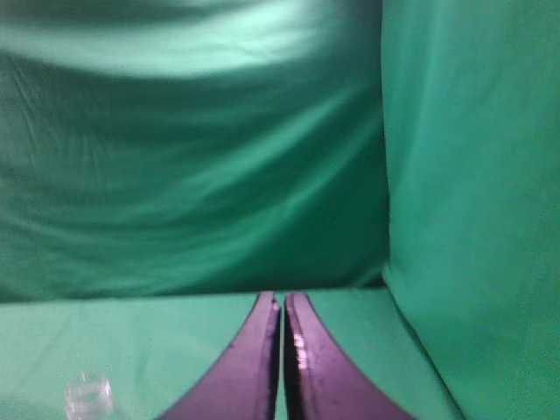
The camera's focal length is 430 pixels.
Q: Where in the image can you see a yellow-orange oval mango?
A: not visible
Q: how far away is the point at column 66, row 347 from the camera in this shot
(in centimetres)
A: 47.5
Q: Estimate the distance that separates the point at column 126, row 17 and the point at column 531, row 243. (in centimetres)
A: 39.0
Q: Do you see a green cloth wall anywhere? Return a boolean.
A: true
